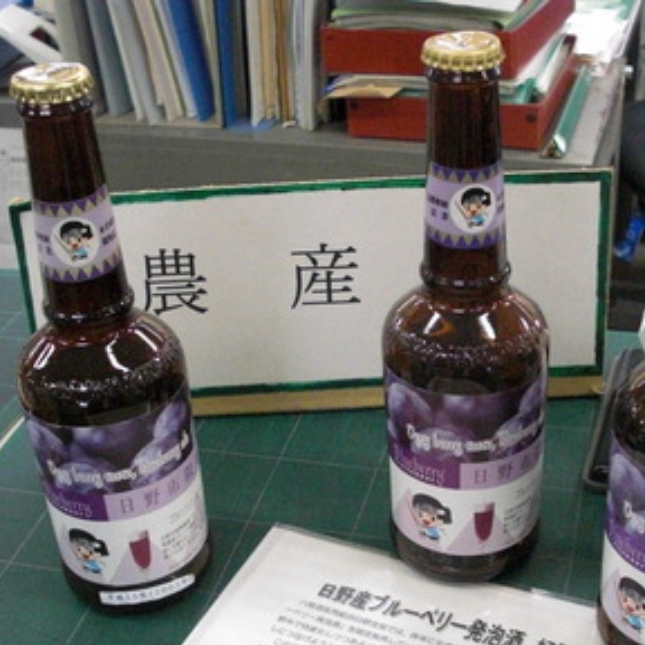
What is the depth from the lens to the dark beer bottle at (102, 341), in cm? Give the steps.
Edge pixels: (46, 65), (139, 610)
Physical size across the view ≈ 21.9 cm
Size in the image = sqrt((139 - 46)^2 + (610 - 65)^2) = 553 px
Focal length ≈ 1160 px
Distance from the camera = focal length * physical size / size in the image = 1160 * 21.9 / 553 = 45.9 cm
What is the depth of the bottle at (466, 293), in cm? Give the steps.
Edge pixels: (466, 30), (466, 582)
Physical size across the view ≈ 22.3 cm
Size in the image = 582 - 30 = 552 px
Distance from the camera = focal length * physical size / size in the image = 1160 * 22.3 / 552 = 46.9 cm
